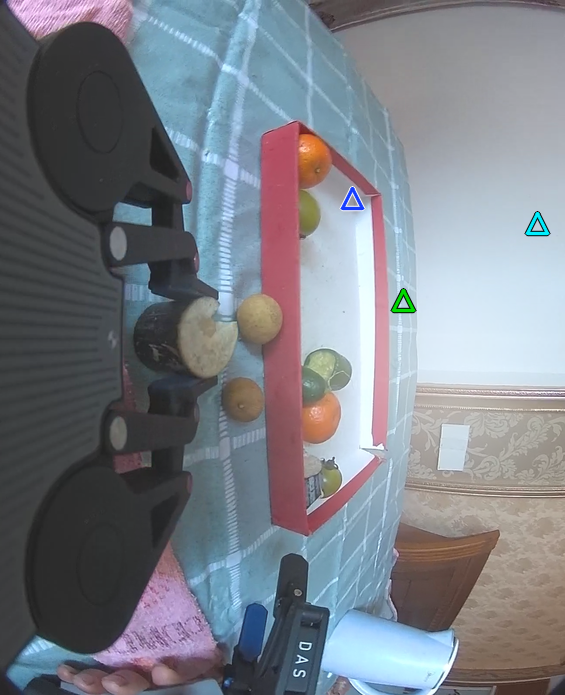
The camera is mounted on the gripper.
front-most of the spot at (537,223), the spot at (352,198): the spot at (352,198)
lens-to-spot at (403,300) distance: 56.9 cm
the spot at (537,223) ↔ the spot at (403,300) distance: 53.6 cm
